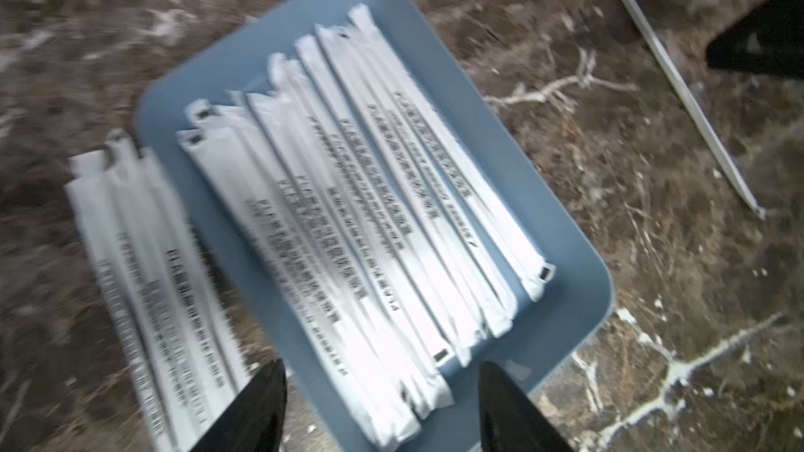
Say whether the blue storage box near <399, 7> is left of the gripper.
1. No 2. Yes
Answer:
1. No
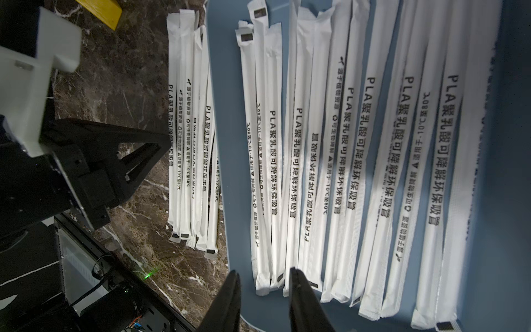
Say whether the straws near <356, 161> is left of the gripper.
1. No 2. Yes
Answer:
1. No
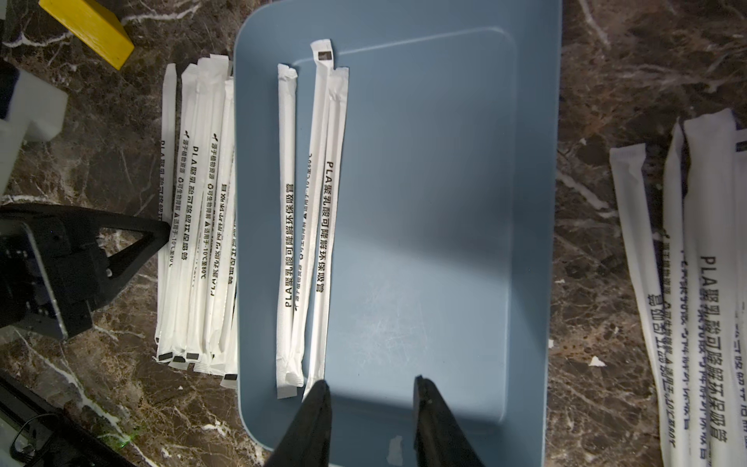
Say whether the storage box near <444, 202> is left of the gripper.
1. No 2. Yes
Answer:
1. No
